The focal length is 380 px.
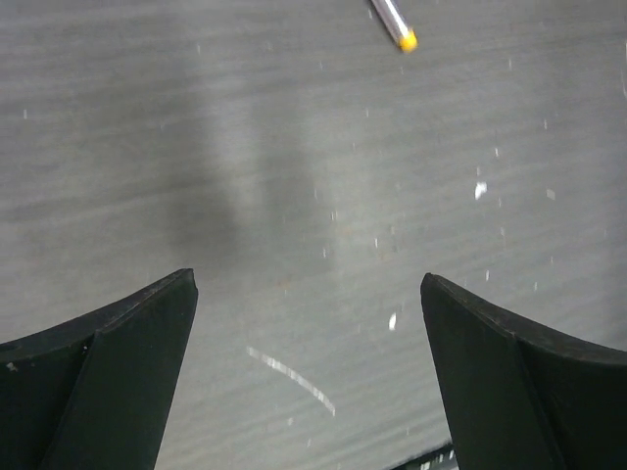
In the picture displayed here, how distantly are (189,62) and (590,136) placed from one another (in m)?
0.284

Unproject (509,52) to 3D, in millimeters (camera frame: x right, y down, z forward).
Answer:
(128, -120, 247)

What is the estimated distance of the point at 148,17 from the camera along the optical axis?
0.592ft

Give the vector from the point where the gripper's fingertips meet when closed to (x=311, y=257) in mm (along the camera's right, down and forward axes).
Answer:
(1, -5, 80)

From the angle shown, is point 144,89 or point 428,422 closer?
point 144,89

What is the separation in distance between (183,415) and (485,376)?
0.619 ft

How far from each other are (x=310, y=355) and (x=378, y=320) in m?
0.051

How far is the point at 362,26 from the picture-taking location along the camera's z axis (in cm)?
21.4

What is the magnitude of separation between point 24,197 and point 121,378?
13.6cm

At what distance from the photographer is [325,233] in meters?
0.230

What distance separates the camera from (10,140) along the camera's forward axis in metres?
0.172

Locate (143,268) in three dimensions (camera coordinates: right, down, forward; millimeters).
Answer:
(-90, 17, 201)

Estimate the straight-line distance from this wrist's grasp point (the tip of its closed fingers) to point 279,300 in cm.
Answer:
8.4

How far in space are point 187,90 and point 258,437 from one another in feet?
0.684

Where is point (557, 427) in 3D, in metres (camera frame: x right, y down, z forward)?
(0.043, 0.034, 0.067)

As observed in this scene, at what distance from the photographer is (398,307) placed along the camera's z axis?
25.6 centimetres

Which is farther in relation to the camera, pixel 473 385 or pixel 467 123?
pixel 467 123

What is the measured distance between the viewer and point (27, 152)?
17.5 cm

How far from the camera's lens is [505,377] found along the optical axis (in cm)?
8.5

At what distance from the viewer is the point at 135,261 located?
0.652 feet

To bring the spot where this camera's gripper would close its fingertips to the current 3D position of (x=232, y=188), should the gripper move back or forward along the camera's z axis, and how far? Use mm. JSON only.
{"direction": "forward", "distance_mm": 58}

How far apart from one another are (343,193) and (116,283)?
134 millimetres

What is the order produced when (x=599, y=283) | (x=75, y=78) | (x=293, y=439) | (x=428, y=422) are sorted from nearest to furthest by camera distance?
1. (x=75, y=78)
2. (x=293, y=439)
3. (x=428, y=422)
4. (x=599, y=283)

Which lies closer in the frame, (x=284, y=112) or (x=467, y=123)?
(x=284, y=112)

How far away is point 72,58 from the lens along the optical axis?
174 mm

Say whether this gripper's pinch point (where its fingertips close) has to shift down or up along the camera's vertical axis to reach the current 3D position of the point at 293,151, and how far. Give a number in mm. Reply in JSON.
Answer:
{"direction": "up", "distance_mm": 64}

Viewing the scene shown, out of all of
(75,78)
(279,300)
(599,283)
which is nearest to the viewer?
(75,78)
